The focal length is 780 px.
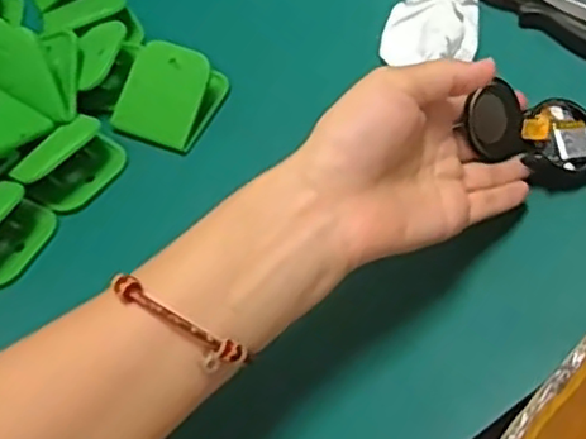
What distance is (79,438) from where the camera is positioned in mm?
299

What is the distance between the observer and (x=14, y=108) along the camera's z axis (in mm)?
472

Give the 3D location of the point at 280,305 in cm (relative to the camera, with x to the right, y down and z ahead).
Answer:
(-0.2, 3.1, 31.2)

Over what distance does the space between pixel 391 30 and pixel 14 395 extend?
0.909ft

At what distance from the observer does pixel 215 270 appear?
0.312m

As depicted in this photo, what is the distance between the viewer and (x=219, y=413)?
383mm

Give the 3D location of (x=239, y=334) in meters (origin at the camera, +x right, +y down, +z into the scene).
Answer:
(-0.016, 0.041, 0.309)

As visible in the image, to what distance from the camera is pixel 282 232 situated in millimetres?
312

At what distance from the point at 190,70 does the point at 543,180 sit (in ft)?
0.678

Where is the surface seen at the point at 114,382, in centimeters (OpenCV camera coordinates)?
(-5.5, 5.3, 30.1)

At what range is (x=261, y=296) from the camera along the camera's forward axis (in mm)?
310

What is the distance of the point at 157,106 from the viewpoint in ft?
1.552

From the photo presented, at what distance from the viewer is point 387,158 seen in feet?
1.051

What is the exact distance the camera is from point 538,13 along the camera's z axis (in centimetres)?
45.5
